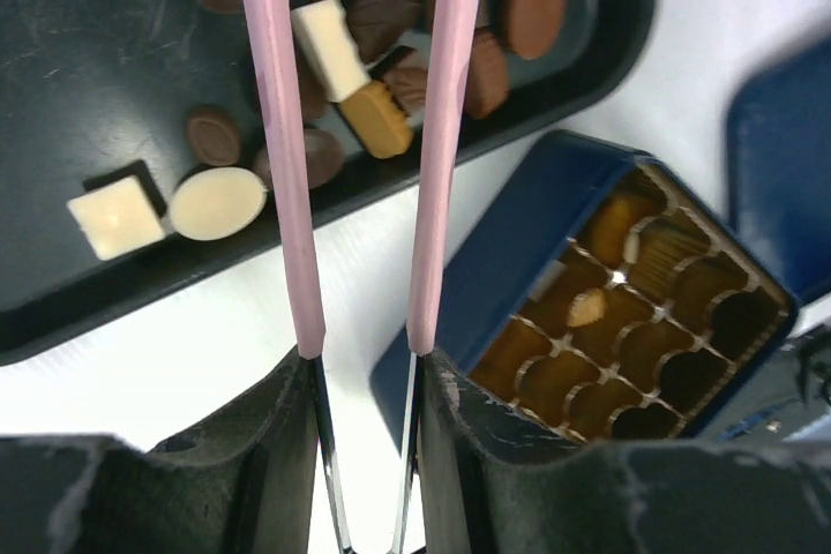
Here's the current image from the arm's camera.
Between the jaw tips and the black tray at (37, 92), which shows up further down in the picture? The jaw tips.
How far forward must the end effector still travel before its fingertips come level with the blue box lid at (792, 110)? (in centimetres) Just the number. 17.4
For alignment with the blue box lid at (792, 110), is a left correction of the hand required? No.
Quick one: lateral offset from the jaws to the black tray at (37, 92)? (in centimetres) left 12.3
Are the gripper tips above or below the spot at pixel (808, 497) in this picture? Above.
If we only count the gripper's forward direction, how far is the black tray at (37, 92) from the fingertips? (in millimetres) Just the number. 91
